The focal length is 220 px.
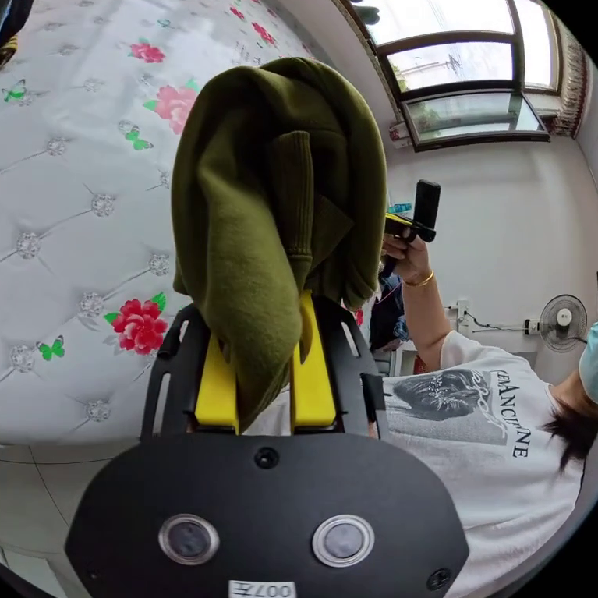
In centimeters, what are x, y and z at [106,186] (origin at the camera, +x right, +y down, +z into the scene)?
(-26.5, -15.6, 20.2)

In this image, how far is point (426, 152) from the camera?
1.796m

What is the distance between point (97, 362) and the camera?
0.654ft

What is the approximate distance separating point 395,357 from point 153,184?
6.722 feet

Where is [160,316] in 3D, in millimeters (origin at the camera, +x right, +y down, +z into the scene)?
(-205, 28, 283)

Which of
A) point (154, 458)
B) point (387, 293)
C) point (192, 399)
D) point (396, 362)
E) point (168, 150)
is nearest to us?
point (154, 458)

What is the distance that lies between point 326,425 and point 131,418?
1.075 feet

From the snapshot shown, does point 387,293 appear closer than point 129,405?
No

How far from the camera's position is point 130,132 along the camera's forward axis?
215 mm

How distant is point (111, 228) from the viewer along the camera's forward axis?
8.57 inches

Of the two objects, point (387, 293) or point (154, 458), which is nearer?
point (154, 458)

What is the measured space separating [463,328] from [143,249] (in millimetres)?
2218

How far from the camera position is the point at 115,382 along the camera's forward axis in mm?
216

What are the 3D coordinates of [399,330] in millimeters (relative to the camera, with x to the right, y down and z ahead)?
(640, 204, 1318)

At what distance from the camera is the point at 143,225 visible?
257 millimetres

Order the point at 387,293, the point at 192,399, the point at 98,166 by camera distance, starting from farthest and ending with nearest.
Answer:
the point at 387,293 → the point at 98,166 → the point at 192,399

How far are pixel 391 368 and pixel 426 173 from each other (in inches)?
76.59

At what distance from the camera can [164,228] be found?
0.945ft

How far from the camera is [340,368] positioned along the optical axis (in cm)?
8.1

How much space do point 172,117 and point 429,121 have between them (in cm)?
246.3

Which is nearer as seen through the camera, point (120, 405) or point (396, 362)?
point (120, 405)

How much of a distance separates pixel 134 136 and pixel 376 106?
2216 millimetres

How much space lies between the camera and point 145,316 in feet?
0.866
